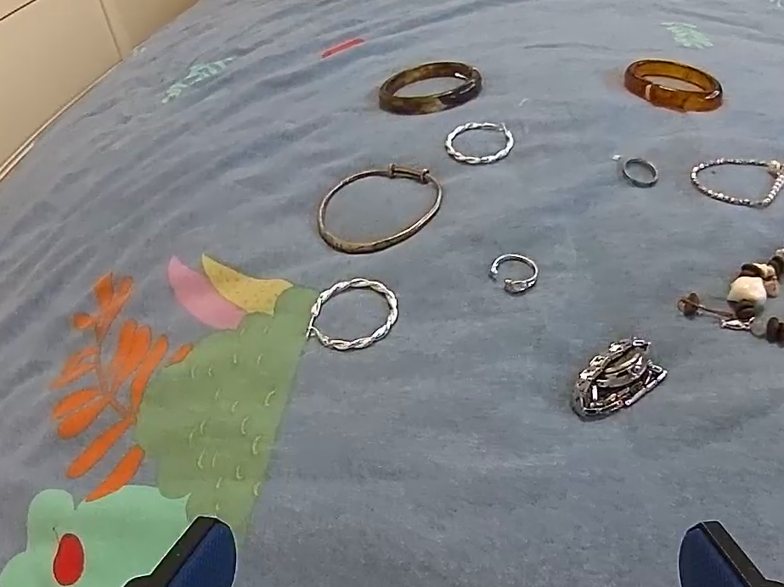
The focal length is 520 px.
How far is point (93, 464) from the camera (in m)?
0.194
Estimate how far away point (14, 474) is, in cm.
19.6
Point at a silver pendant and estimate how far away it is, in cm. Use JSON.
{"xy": [617, 377], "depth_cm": 19.5}
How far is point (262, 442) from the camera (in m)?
0.193
